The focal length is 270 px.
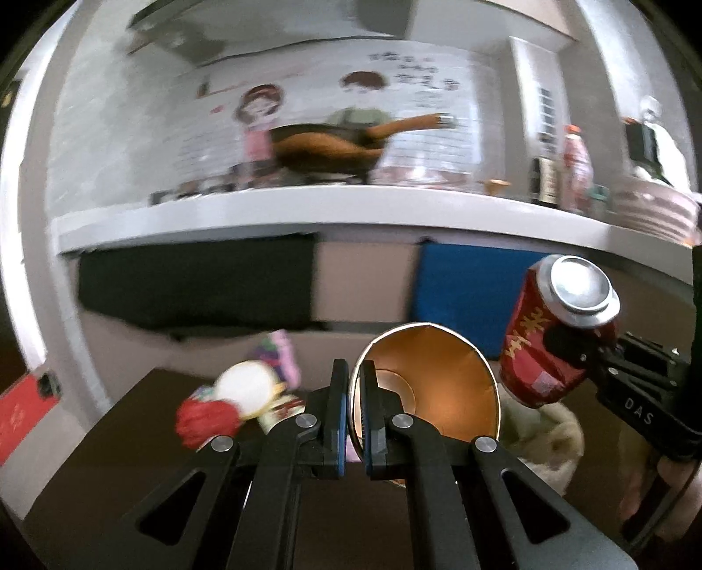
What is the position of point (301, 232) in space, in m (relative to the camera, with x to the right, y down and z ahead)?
(-0.078, -0.099, 0.401)

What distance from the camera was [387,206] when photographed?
0.343 m

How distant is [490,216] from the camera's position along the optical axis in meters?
0.336

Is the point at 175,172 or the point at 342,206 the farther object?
the point at 175,172

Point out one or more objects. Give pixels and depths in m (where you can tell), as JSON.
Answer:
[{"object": "snack wrapper", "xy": [283, 408], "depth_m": 0.389}, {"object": "pale trash bag", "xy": [544, 434], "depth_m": 0.345}, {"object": "counter", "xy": [114, 443]}, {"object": "red paper cup", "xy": [428, 386], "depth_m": 0.147}]

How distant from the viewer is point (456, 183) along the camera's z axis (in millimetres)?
844

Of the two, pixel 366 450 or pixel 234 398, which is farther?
pixel 234 398

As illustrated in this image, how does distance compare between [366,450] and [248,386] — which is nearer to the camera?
[366,450]

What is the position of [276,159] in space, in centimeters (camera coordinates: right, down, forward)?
(-18.1, -33.0, 57.1)

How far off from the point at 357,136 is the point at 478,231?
315 mm

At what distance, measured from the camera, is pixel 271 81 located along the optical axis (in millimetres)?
741

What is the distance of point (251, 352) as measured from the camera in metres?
0.459

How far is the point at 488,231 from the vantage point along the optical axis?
357mm

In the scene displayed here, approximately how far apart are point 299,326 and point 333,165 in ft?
1.143

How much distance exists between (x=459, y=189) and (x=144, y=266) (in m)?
0.953

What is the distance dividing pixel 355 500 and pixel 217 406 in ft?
0.721

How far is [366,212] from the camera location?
0.348 metres

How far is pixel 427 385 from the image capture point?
14.7cm
